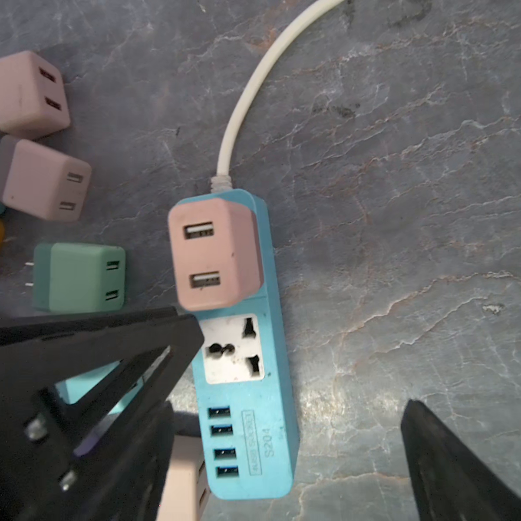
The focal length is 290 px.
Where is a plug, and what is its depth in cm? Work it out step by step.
Position in the image: (215, 252)
Edges: (208, 199), (223, 307)
Apparent span = sqrt((223 - 208)^2 + (307 - 199)^2) = 109 px
Physical span: about 4.0 cm
Depth = focal length * physical span / apparent span = 290 * 4.0 / 109 = 10.6 cm
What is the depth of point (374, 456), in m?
0.181
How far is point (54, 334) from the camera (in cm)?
12.4
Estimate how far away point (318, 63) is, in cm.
18.0
